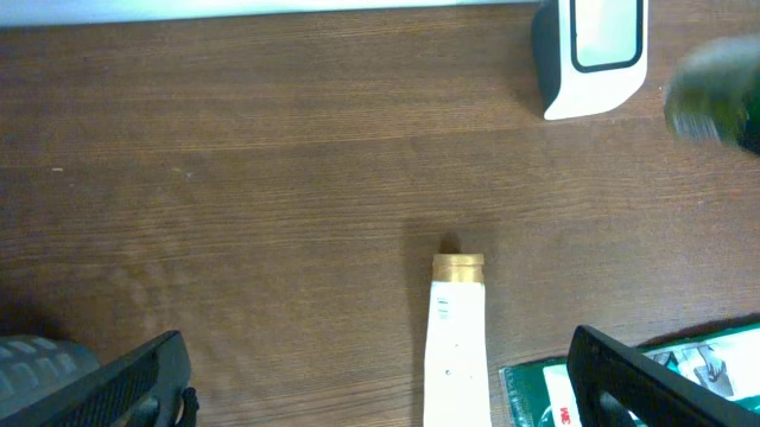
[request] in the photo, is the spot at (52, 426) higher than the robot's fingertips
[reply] no
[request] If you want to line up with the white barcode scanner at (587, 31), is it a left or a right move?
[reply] right
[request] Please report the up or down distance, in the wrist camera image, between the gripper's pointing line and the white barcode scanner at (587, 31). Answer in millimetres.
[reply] up by 69
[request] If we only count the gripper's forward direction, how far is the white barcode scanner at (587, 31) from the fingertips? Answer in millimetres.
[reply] 325
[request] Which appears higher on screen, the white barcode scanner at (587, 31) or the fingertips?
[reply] the white barcode scanner at (587, 31)
